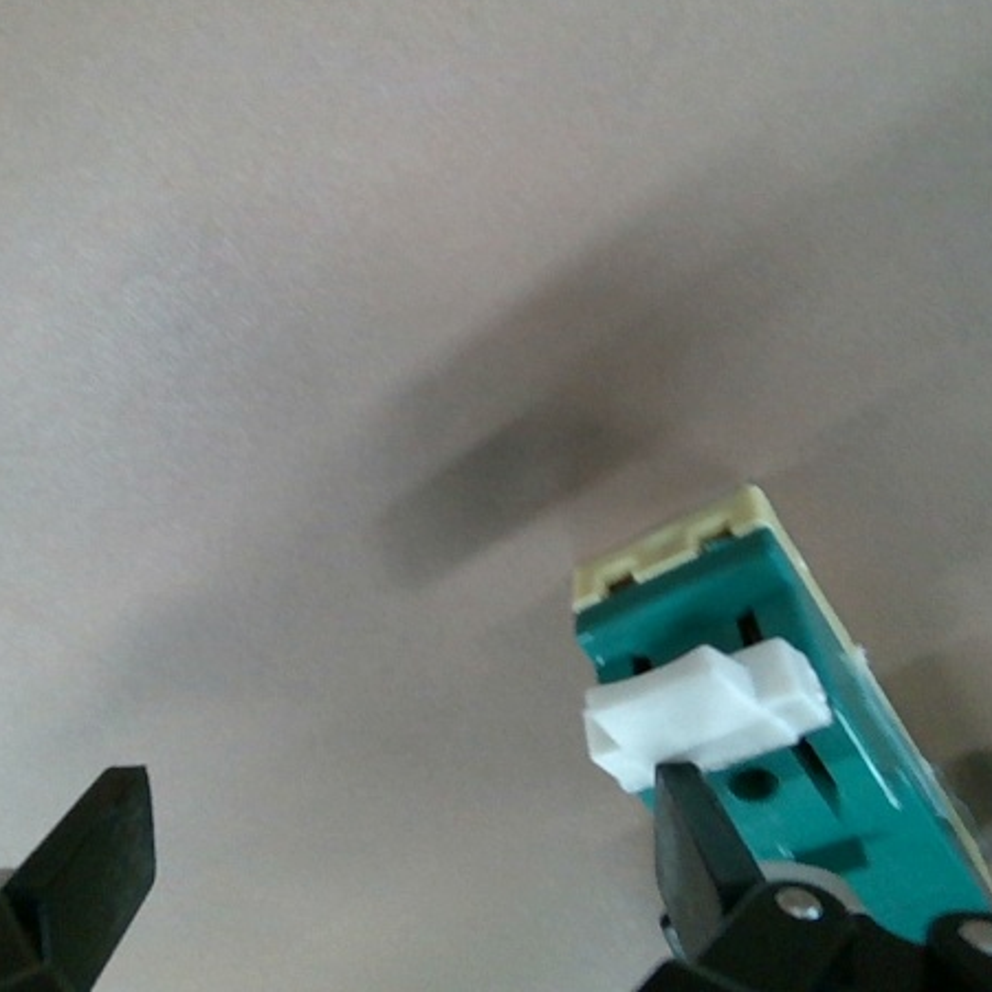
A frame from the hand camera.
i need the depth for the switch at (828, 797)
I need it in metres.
About 0.150 m.

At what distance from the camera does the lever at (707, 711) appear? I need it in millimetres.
About 142 mm.

